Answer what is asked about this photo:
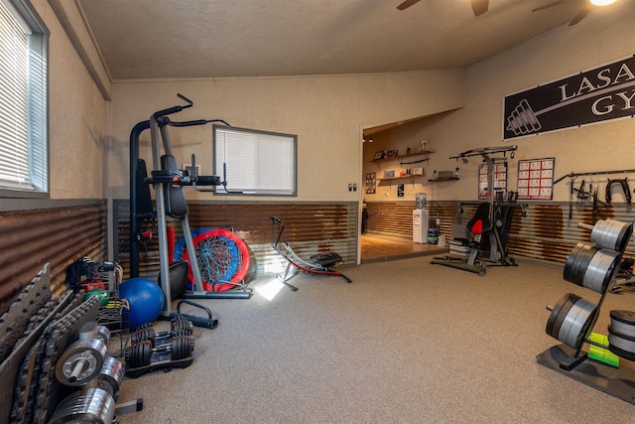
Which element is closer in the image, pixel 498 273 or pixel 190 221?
pixel 190 221

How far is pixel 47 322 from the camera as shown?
1.26 meters

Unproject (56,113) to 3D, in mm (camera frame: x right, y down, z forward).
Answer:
(-1967, -739, 2150)

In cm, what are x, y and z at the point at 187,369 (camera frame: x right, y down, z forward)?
(-91, 110, 199)

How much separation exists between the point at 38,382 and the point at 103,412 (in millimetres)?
285

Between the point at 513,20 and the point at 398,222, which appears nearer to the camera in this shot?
the point at 513,20

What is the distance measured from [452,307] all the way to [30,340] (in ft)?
11.1

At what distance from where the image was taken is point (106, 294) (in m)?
2.22

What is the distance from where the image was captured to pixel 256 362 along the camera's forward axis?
2078 millimetres

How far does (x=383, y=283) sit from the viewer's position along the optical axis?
161 inches

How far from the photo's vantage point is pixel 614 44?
4.36 metres

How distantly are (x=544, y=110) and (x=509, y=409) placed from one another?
18.2 feet

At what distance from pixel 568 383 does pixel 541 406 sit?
1.31 ft

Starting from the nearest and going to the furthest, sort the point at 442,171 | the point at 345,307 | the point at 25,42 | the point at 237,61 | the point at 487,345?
1. the point at 25,42
2. the point at 487,345
3. the point at 345,307
4. the point at 237,61
5. the point at 442,171

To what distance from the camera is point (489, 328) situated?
8.73 feet

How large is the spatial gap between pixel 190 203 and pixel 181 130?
1.01 m

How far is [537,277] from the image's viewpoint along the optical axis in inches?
176

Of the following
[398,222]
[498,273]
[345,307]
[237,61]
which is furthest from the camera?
[398,222]

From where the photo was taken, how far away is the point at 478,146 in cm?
622

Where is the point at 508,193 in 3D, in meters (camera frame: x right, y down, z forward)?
(3.81, -0.38, 5.70)

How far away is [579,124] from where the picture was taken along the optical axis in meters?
4.77

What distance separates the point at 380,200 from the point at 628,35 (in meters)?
5.77

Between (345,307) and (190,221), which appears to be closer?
(345,307)
